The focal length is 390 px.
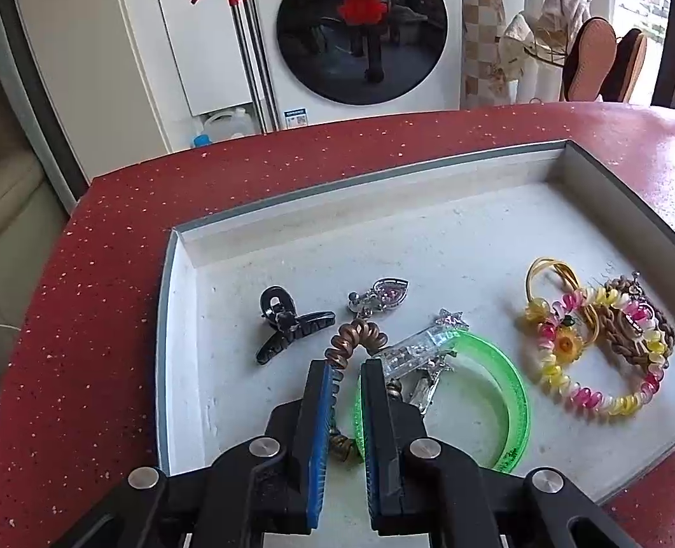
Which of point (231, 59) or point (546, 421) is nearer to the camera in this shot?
point (546, 421)

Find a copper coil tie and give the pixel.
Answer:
[351,339]

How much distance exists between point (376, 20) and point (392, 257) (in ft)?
3.251

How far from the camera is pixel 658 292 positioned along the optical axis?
0.600 feet

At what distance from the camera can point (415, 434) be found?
0.279 feet

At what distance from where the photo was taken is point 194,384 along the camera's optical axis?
18.5 cm

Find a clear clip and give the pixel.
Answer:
(421,345)

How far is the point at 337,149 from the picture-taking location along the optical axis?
1.091 feet

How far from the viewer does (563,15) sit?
70.3cm

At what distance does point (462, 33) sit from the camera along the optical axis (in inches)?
40.71

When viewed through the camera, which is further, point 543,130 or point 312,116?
point 312,116

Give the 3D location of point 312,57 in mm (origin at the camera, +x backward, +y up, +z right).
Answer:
(-1002, 618, -75)

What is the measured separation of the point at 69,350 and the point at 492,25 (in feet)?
4.391

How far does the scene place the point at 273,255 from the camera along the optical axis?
0.243 metres

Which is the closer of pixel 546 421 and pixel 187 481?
pixel 187 481

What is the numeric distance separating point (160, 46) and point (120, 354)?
959mm

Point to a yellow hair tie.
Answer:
(548, 275)

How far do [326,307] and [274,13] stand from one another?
3.317 ft

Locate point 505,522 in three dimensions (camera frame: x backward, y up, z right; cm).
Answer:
(-6.2, -5.0, 3.3)

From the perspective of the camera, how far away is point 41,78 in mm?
639

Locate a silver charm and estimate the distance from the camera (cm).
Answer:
(383, 294), 20.1 cm

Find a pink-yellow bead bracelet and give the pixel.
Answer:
(586, 396)

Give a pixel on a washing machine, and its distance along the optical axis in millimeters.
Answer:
(364, 27), 945 millimeters
